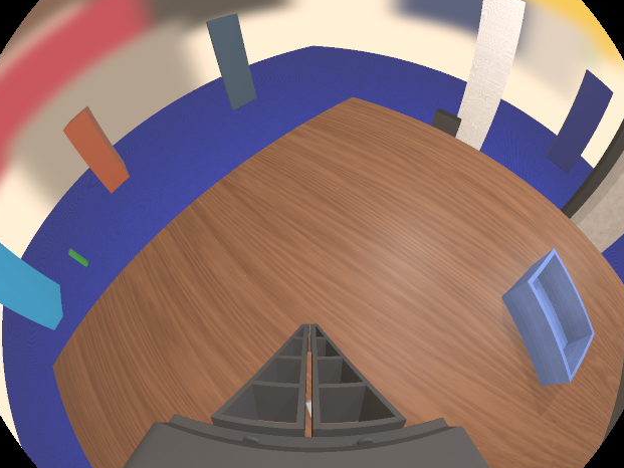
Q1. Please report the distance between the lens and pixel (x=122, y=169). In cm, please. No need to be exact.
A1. 165 cm

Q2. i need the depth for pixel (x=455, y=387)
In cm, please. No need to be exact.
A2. 18 cm

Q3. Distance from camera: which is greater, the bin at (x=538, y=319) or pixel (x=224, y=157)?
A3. pixel (x=224, y=157)

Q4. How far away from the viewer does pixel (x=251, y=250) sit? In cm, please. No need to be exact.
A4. 31 cm

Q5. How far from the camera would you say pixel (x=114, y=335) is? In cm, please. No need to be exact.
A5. 24 cm

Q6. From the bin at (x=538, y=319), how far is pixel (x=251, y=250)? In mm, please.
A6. 407 mm

